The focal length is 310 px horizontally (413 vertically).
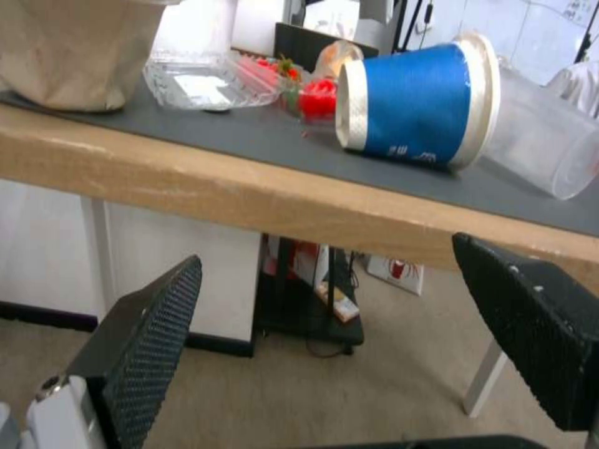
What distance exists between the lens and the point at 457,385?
115.2 cm

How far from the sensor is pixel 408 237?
0.572ft

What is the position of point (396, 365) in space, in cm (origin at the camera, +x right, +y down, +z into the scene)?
(36.2, 37.6, 115.9)

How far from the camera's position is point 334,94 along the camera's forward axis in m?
0.31

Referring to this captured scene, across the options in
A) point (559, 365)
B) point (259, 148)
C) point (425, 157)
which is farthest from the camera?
point (425, 157)

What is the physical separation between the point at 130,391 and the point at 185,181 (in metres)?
0.10

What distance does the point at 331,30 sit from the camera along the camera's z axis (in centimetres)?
66.3

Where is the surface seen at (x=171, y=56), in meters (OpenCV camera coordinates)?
(-0.168, -0.172, 0.391)

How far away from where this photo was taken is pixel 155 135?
0.19m

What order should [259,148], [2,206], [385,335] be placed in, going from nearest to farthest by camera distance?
1. [259,148]
2. [2,206]
3. [385,335]

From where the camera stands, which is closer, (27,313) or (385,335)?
(27,313)

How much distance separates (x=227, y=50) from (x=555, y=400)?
1.570ft

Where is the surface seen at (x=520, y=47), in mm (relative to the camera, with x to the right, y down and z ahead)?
(1728, -1108, 2383)

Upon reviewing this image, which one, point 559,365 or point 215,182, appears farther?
point 215,182

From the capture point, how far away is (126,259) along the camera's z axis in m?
0.90

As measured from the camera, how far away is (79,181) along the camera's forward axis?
0.529ft

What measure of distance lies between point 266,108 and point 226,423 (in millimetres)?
758

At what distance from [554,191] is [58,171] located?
372 mm

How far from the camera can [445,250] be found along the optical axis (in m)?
0.18

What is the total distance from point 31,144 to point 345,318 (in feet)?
3.55

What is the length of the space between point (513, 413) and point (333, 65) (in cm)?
116.6

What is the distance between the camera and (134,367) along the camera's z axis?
0.07m

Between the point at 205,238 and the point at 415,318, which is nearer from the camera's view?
the point at 205,238
